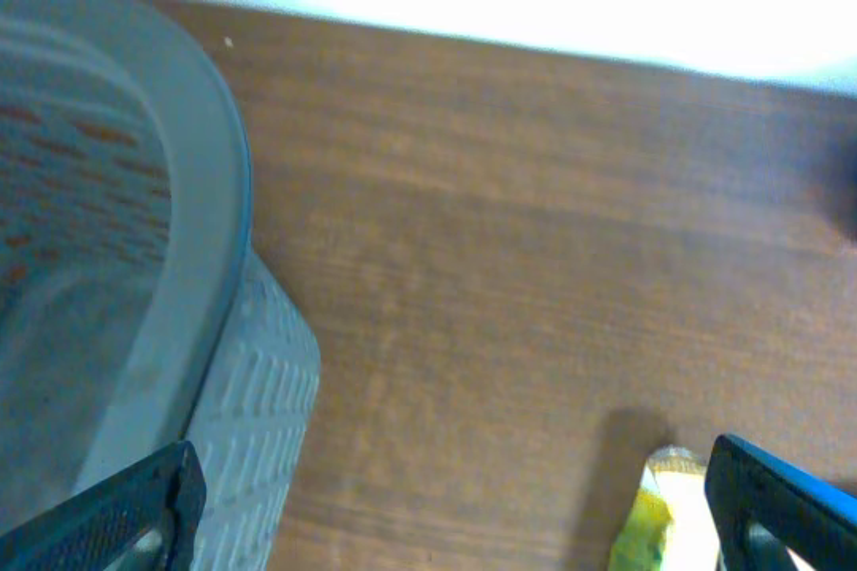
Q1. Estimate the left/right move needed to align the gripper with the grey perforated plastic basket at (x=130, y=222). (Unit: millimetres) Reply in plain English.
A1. Seen from the wrist camera, the grey perforated plastic basket is offset from the fingertips by 198 mm to the left.

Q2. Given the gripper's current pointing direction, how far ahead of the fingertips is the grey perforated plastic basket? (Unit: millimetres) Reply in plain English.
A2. The grey perforated plastic basket lies ahead of the gripper tips, along the gripper axis, by 222 mm.

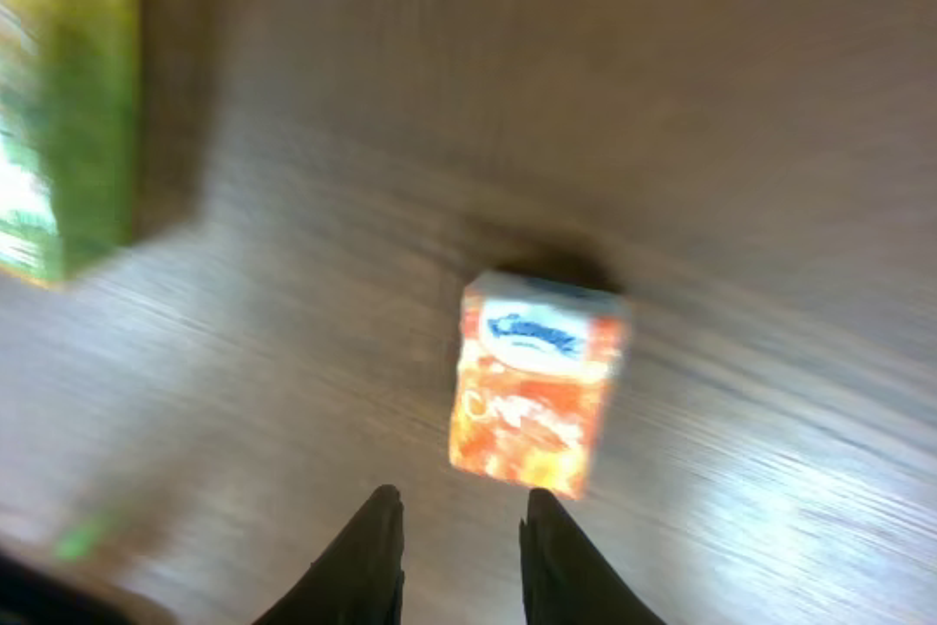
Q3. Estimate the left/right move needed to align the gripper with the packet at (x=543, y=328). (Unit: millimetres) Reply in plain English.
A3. Seen from the wrist camera, the packet at (x=543, y=328) is offset from the fingertips by 23 mm to the right.

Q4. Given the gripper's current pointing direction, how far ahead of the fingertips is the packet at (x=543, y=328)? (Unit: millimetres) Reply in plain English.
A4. The packet at (x=543, y=328) lies ahead of the gripper tips, along the gripper axis, by 72 mm.

